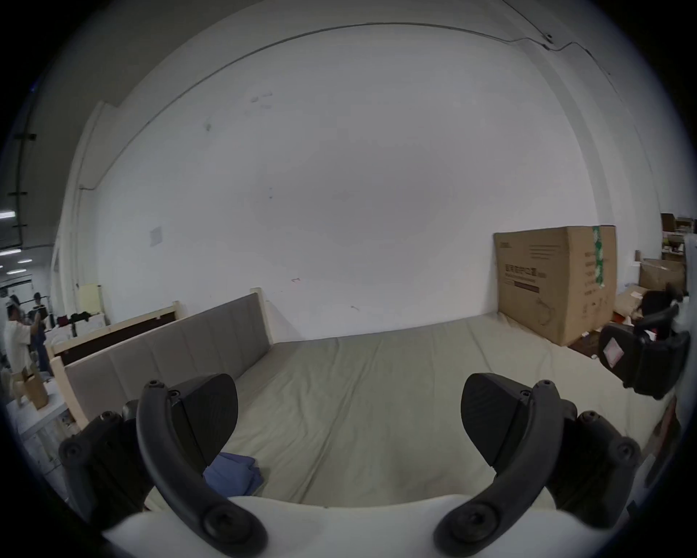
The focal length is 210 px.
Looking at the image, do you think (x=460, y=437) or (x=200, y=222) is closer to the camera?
(x=460, y=437)

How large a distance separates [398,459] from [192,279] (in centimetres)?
170.2

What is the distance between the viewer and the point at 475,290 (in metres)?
1.123

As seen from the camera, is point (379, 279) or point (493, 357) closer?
point (493, 357)

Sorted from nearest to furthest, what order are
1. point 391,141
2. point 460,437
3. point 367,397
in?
1. point 460,437
2. point 367,397
3. point 391,141

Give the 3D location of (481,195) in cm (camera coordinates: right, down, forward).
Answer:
(81.6, -51.9, 103.8)

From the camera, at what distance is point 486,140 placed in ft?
3.154

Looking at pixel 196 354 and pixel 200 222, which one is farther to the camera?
pixel 200 222

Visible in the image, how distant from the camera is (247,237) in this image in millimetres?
1233

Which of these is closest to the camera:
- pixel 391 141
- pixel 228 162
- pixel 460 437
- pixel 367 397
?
pixel 460 437

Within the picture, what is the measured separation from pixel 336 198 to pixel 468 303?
3.353 feet

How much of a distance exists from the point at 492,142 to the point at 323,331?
5.551 feet

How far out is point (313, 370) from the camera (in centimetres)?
86.5

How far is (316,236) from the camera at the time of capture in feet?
3.890

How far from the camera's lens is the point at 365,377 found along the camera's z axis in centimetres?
74.6

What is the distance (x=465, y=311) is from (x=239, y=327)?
1.311m

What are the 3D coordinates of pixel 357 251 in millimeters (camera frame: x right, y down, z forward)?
(47, -163, 1172)

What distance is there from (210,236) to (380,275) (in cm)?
122.4

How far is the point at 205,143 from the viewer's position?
1.188m

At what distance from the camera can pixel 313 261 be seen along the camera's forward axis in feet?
3.957

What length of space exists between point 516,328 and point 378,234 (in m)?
0.915

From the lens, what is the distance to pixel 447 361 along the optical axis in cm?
73.1

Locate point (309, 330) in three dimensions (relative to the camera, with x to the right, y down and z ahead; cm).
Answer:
(-24.8, 31.5, 126.1)
